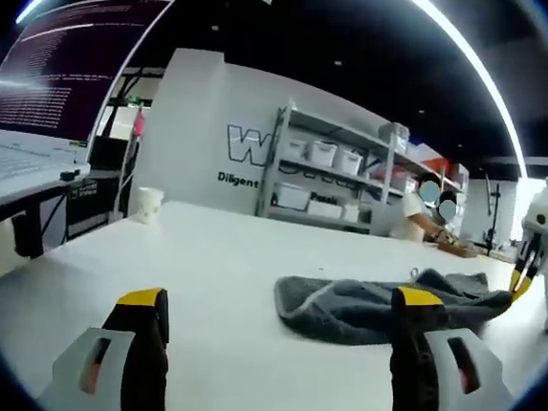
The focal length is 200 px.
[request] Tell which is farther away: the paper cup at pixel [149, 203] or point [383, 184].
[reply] point [383, 184]
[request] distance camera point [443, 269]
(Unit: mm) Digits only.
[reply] 530
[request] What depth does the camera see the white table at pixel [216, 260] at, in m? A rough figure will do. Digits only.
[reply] 0.35
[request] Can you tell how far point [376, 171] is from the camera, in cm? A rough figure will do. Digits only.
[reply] 301
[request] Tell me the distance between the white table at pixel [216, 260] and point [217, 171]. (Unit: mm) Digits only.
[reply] 2298
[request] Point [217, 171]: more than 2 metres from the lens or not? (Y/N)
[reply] Y.
